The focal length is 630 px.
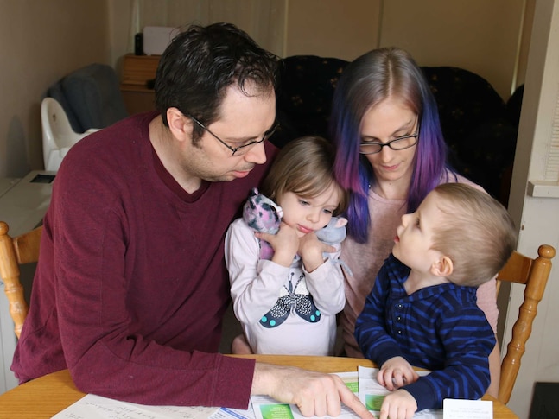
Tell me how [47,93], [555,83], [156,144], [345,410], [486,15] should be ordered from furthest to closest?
[486,15]
[47,93]
[555,83]
[156,144]
[345,410]

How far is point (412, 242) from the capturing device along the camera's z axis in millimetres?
1272

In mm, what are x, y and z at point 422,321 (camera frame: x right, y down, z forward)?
(296, 233, 1294)

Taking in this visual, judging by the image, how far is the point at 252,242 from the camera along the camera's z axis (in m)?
1.46

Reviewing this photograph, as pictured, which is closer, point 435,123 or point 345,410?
point 345,410

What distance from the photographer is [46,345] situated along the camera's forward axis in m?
1.40

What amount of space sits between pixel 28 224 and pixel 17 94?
1.15 metres

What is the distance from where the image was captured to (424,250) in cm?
126

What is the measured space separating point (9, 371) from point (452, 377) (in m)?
1.39

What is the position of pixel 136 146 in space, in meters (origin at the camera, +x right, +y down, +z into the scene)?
(-0.30, -0.13, 1.32)

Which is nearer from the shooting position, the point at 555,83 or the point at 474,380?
the point at 474,380

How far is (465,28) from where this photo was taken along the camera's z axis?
5077 millimetres

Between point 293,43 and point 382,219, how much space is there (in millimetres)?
4065

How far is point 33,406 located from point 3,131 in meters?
1.92

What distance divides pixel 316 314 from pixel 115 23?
4.44 meters

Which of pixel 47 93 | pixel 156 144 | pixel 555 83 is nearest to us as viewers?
pixel 156 144

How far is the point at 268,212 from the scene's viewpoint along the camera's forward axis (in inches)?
55.6

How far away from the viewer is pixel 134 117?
55.8 inches

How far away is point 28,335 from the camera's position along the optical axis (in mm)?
1422

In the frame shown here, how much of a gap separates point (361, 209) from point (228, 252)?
0.35 meters

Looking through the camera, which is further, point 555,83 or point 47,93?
point 47,93

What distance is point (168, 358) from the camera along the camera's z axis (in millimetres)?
1173

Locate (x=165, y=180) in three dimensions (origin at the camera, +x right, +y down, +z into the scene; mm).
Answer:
(-242, -63, 1347)
